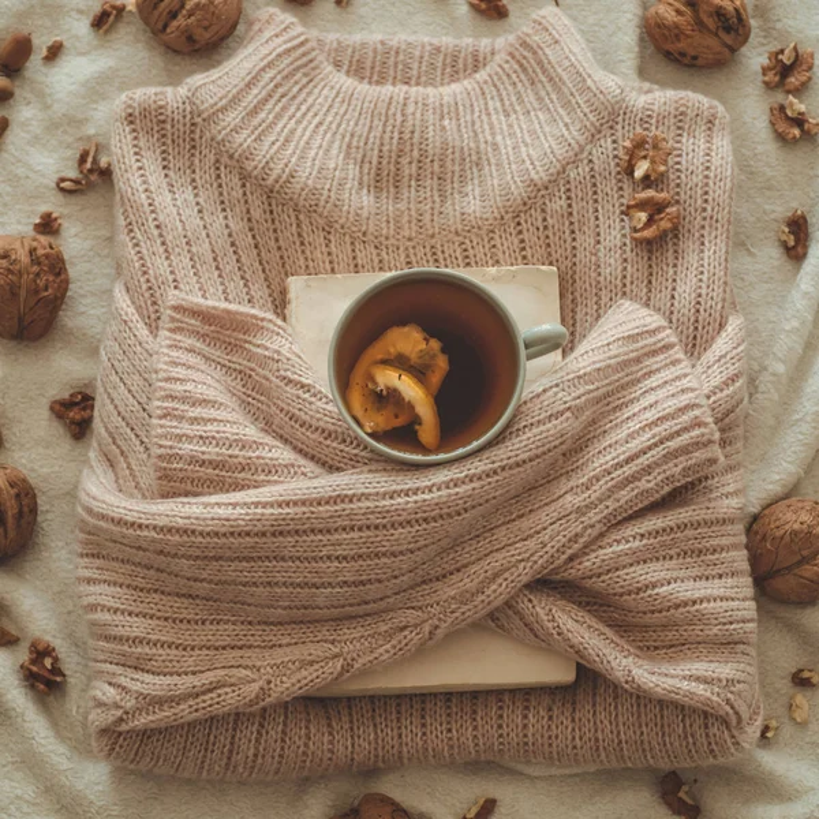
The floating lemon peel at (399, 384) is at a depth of twenty-seven inches.
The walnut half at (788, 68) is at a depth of thirty-three inches.
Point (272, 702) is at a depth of twenty-eight inches.
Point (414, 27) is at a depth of thirty-three inches.
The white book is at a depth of twenty-nine inches.
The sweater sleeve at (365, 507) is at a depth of twenty-eight inches.
